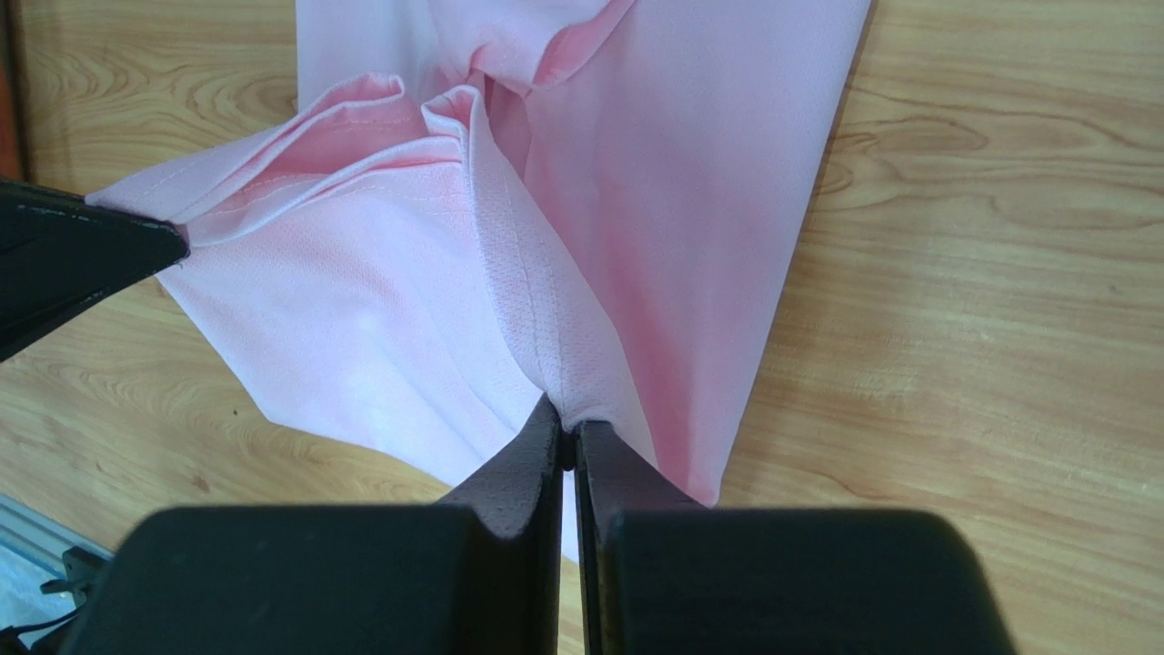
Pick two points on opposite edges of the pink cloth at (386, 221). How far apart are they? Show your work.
Physical span ≈ 23.2 cm
Opposite edges: (88, 199), (791, 251)
Span in the image = √((791 − 88)² + (251 − 199)²) = 705 px
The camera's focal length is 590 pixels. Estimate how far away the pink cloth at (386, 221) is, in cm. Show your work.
Depth = focal length × physical span / span in the image = 590 × 23.2 / 705 = 19.4 cm
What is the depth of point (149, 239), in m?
0.191
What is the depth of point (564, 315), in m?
0.133
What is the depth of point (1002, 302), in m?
0.185
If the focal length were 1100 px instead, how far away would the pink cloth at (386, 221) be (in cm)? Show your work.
Depth = focal length × physical span / span in the image = 1100 × 23.2 / 705 = 36.2 cm
